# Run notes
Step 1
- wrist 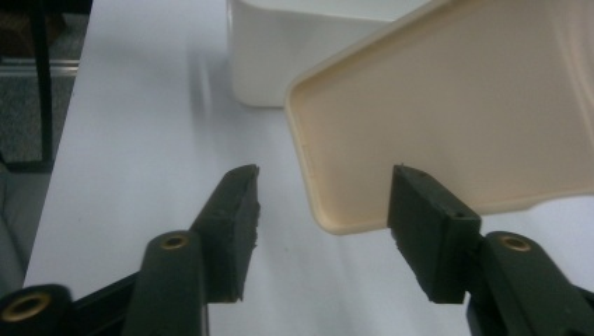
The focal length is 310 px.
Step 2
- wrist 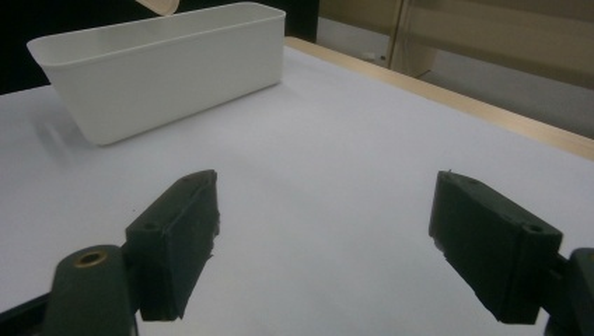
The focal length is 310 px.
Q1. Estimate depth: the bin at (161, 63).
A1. About 31.0 cm.

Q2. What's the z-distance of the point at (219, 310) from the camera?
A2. About 19.4 cm.

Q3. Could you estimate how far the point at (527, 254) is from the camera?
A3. About 6.6 cm.

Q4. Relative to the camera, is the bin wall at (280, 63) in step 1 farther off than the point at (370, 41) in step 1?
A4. Yes.

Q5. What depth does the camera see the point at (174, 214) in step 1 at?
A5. About 19.5 cm.

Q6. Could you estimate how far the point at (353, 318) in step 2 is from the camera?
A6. About 19.1 cm.

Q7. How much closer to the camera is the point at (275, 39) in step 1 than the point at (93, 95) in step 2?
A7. 7.6 cm.

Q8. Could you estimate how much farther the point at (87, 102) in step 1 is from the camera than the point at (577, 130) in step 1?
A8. About 13.2 cm.

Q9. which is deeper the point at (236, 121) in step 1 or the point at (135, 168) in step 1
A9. The point at (236, 121) in step 1.

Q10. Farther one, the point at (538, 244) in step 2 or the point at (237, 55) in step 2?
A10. The point at (237, 55) in step 2.

